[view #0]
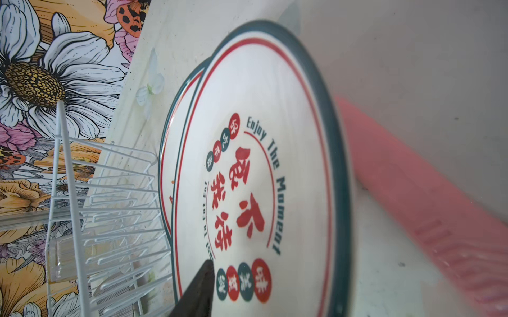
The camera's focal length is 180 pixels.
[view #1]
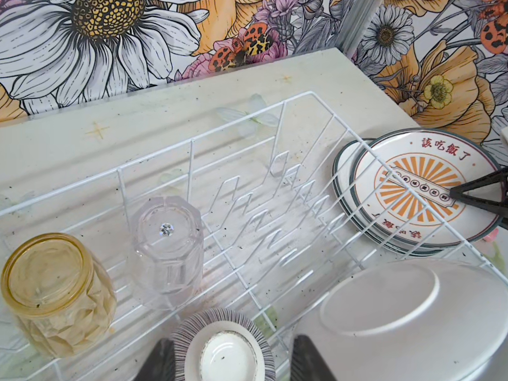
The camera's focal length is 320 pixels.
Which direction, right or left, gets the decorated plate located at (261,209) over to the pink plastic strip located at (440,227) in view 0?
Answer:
right
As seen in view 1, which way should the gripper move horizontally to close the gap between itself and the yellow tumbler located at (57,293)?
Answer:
left
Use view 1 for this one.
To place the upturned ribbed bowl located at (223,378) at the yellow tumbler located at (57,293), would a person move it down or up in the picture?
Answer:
up
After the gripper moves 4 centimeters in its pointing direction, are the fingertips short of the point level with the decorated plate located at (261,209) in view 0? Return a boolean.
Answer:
false
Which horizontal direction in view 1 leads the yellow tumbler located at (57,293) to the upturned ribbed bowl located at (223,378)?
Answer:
right
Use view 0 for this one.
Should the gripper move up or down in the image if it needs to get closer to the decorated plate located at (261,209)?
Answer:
up
